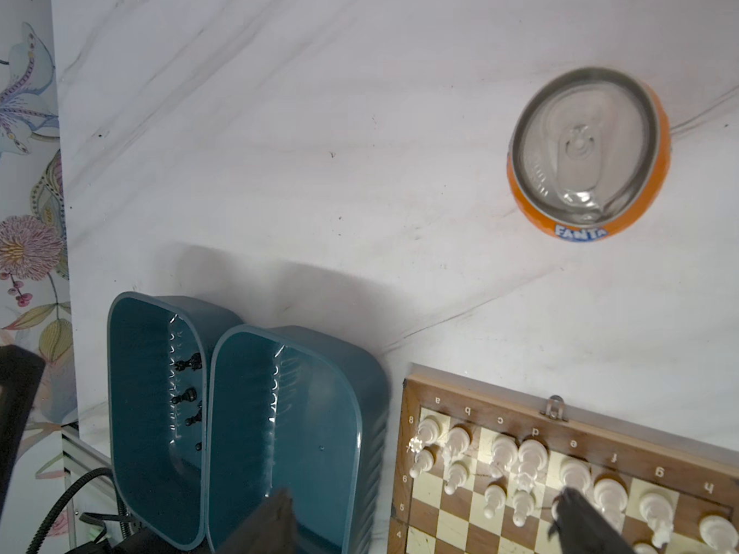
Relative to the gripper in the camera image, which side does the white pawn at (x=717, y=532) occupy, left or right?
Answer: right
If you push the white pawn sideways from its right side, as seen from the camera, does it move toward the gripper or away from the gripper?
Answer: toward the gripper
